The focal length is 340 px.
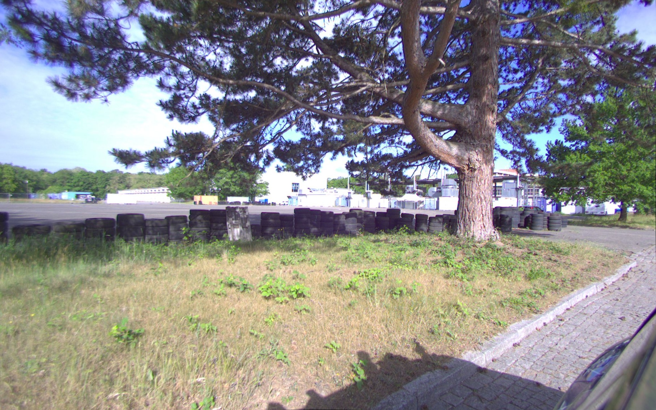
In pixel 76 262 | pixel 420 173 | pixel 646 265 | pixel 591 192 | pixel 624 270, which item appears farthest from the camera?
pixel 591 192

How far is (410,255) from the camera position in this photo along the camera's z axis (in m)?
7.70

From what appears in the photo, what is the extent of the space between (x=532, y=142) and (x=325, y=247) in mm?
10010

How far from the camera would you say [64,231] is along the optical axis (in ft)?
23.9

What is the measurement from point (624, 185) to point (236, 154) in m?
27.4

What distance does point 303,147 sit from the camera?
11.8 metres

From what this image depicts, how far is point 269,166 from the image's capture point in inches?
452

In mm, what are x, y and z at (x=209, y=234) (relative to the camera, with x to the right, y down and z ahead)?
(-3465, 991, 10316)

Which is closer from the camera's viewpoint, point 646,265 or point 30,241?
point 30,241

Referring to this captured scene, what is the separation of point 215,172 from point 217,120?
1235 millimetres

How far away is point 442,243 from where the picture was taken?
9.30m

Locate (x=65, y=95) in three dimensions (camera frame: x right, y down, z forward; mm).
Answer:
(-4453, -1757, 5861)

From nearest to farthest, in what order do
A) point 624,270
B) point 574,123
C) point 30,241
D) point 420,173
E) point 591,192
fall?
point 30,241 → point 624,270 → point 420,173 → point 591,192 → point 574,123

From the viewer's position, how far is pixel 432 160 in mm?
12370

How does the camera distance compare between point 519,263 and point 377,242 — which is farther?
point 377,242

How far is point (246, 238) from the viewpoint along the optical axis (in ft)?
35.5

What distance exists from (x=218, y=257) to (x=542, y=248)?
26.2 ft

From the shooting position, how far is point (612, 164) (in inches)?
1006

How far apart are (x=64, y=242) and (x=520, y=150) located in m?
14.6

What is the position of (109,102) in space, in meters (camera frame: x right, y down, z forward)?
(-3.78, -1.68, 5.99)

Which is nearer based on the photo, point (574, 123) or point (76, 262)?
point (76, 262)

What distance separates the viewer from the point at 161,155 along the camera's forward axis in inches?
291

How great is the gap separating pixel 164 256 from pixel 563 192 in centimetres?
3003
